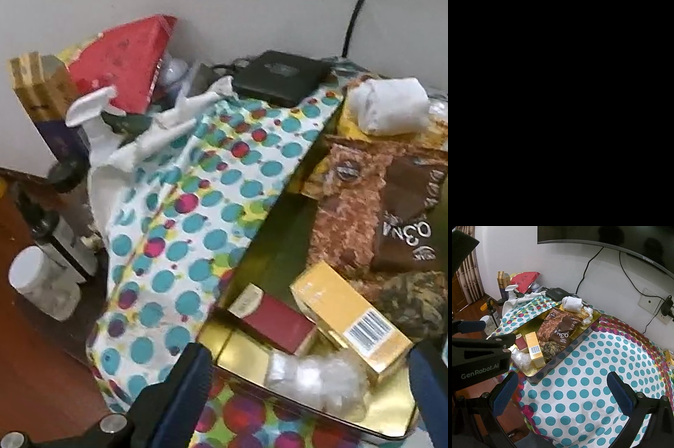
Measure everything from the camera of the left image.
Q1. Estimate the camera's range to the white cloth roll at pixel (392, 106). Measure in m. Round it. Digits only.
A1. 0.28

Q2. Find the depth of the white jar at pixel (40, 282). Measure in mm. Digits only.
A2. 482

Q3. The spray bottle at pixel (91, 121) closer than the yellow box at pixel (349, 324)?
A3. No

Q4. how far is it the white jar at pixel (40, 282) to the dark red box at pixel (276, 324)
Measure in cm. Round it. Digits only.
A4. 38

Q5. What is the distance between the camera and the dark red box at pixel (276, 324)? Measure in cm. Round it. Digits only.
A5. 25

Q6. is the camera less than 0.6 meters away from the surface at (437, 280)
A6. Yes

